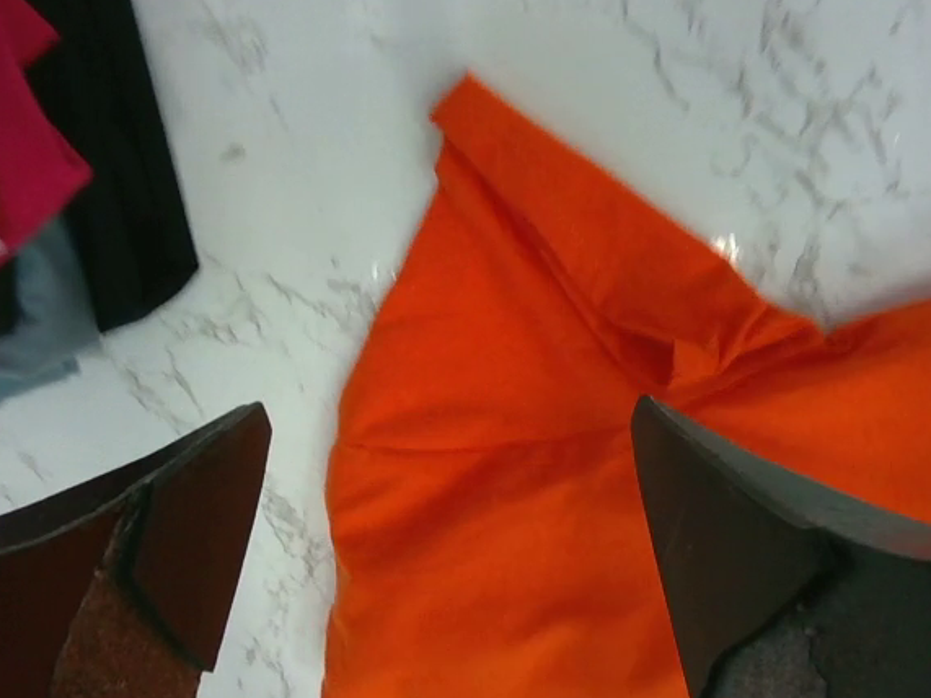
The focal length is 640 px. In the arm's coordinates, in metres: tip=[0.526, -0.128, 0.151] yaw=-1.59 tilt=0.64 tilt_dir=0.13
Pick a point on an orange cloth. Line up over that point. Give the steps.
Orange cloth: pixel (501, 592)
Going straight down, the gripper lands at: (482, 307)
Gap right in the image: about 0.010 m
Gap up in the image: about -0.128 m
Image right, in the arm's axes = (cos(yaw), sin(yaw)) = (cos(-1.59), sin(-1.59)) = (-0.019, -1.000)
Image up, in the arm's axes = (-sin(yaw), cos(yaw)) = (1.000, -0.019)
Move = gap right * image right + gap up * image up = 0.010 * (-0.019, -1.000) + (-0.128) * (1.000, -0.019) = (-0.128, -0.008) m
New position = tip + move = (0.526, -0.128) + (-0.128, -0.008) = (0.398, -0.136) m
Distance to move = sqrt((-0.128)^2 + (-0.008)^2) = 0.128 m
Already lined up (within 0.02 m)? 0.128 >= 0.02, so no
